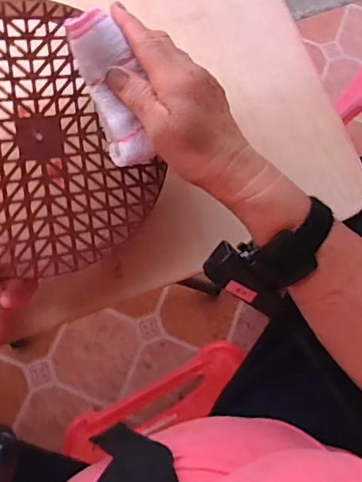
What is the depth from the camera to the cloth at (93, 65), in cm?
35.9
